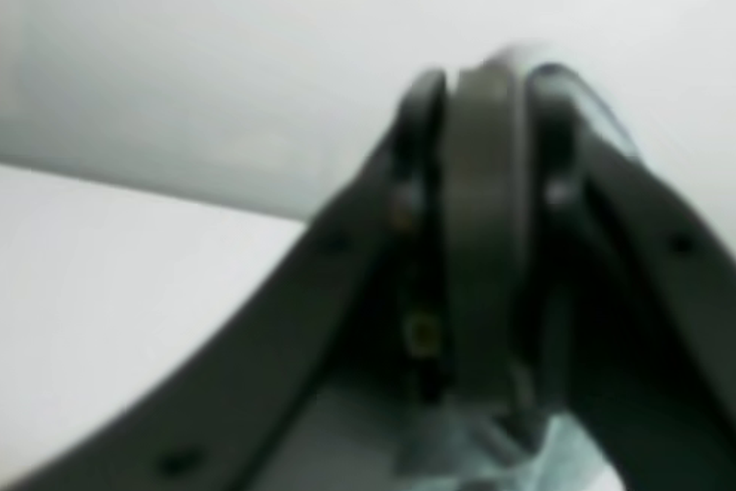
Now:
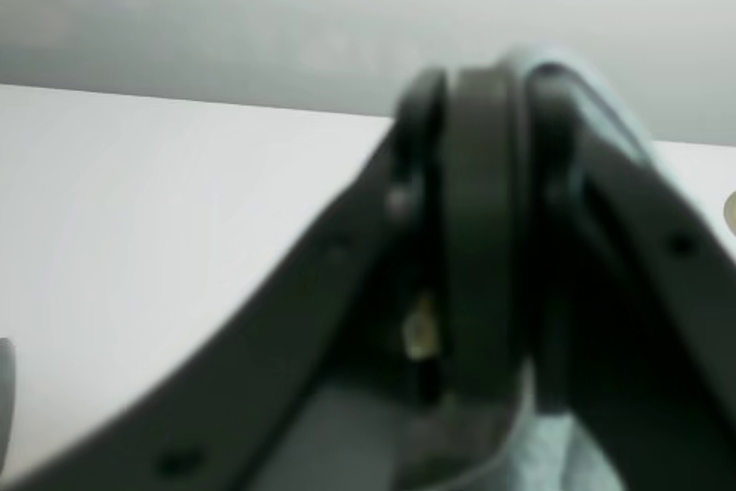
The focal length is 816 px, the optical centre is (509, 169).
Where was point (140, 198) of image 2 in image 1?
[73, 287]
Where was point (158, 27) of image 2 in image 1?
[113, 110]
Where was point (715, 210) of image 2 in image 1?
hidden
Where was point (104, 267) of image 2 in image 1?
[27, 356]
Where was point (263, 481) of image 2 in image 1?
on the gripper
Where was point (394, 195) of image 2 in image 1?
on the gripper
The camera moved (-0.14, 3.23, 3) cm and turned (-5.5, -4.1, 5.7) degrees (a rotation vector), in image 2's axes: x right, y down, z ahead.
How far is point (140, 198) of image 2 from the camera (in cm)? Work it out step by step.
Match in image 1: (73, 287)
Lens distortion: small
Without the rotation = (73, 287) rotated by (5.5, 4.1, -5.7) degrees = (159, 243)
Disparity in y = 243 − 198 = 45 px
Pixels from centre = 243 − 169 = 74 px
Depth = (focal length × move down − pixels from centre × move ahead) / disparity = (816 × 3.23 − 74 × 3) / 45 = (2635.68 − 222) / 45 = 2413.68 / 45 = 53.6 cm
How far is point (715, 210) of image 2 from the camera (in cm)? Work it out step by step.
Match in image 1: hidden, so can't triangulate
Depth by eye ≈ 57.5 cm
